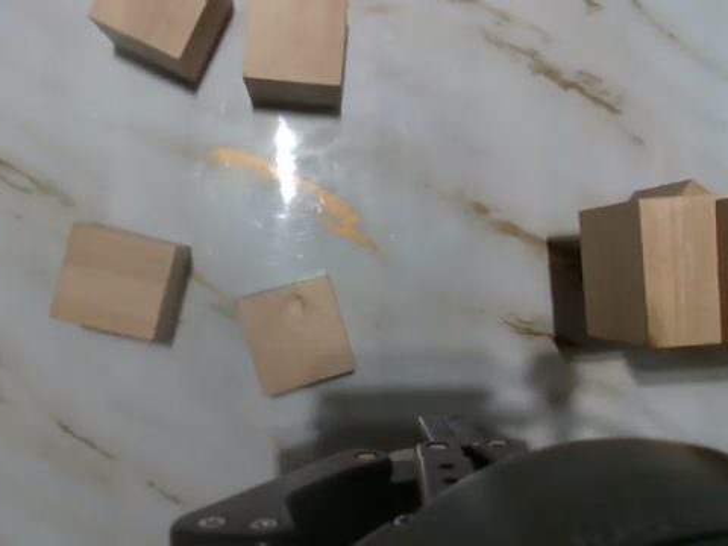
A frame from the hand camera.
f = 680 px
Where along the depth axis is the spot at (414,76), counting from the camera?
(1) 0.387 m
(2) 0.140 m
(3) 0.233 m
(1) 0.387 m
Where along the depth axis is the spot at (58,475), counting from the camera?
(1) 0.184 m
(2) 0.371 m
(2) 0.371 m
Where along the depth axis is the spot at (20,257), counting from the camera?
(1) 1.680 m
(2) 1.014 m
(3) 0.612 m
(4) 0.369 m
(4) 0.369 m
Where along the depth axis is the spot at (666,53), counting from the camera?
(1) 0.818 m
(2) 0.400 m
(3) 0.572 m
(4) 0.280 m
(2) 0.400 m
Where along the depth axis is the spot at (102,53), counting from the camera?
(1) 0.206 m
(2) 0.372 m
(2) 0.372 m
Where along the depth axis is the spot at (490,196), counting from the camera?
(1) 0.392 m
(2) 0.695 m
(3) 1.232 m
(1) 0.392 m
